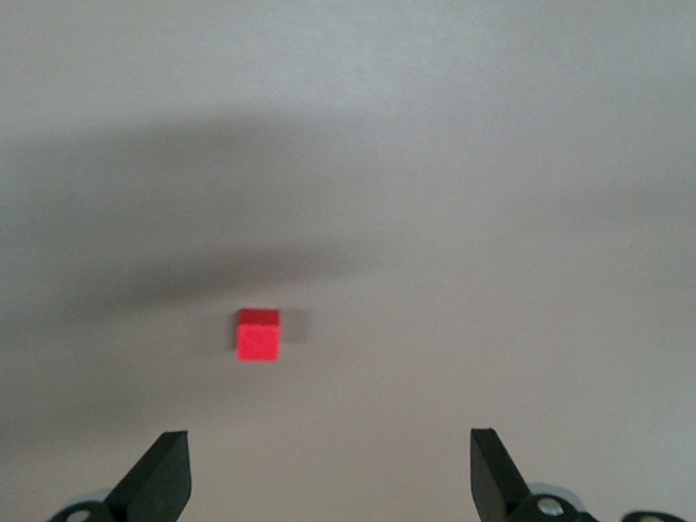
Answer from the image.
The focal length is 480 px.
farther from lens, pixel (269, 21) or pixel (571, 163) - pixel (571, 163)
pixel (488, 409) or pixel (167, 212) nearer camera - pixel (167, 212)
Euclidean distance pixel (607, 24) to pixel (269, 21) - 0.283 meters
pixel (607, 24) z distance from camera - 0.397 meters
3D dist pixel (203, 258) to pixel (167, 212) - 0.048 meters
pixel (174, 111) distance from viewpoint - 0.375 meters
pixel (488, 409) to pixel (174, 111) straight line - 0.420 meters
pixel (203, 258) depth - 0.416 meters
